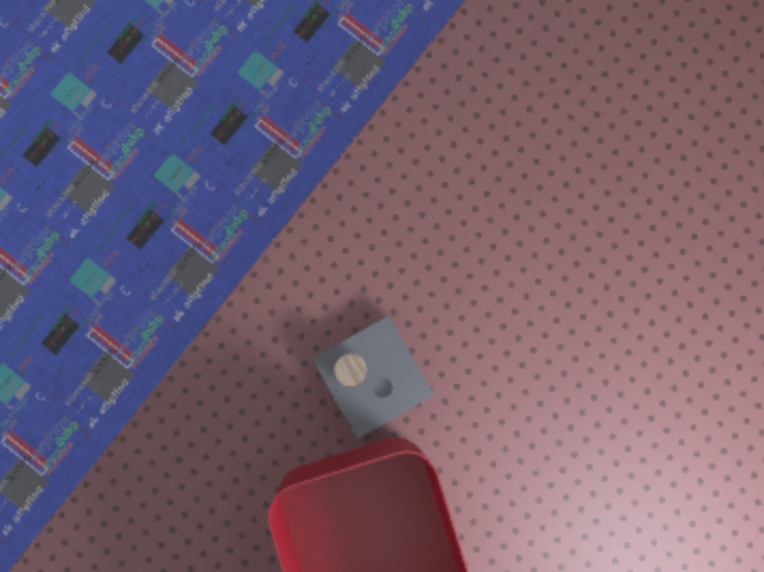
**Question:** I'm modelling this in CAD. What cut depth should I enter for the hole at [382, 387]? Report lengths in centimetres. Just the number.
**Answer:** 1.1

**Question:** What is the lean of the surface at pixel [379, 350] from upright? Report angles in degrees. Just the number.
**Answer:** 90

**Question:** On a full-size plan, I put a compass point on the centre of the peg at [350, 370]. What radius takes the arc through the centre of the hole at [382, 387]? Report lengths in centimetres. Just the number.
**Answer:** 4.6

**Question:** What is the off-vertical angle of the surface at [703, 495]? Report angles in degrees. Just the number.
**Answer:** 90

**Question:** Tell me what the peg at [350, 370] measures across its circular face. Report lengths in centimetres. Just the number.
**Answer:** 3.9

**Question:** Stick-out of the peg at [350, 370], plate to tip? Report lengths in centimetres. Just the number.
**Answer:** 3.0

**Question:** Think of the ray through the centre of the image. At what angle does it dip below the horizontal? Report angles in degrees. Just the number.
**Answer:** 85

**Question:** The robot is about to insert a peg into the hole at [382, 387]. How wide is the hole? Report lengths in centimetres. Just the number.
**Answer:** 2.5

